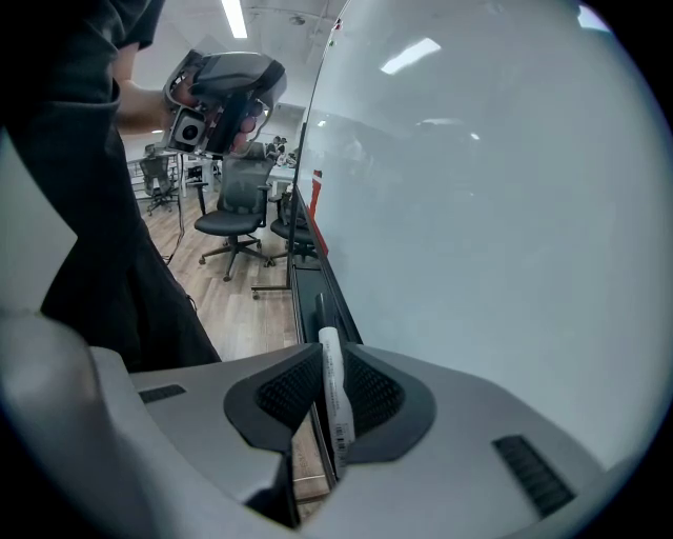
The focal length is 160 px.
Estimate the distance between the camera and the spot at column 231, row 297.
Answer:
108.4 centimeters.
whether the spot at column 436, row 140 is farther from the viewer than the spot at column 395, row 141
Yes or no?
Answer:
No.
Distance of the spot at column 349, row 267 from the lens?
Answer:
18.1 centimeters.
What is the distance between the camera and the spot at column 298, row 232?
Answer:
125.5 centimeters.
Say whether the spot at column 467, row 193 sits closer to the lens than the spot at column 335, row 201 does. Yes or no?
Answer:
Yes.
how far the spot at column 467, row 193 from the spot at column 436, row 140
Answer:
4.2 centimeters.
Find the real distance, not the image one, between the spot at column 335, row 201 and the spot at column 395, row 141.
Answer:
13.1 centimeters.
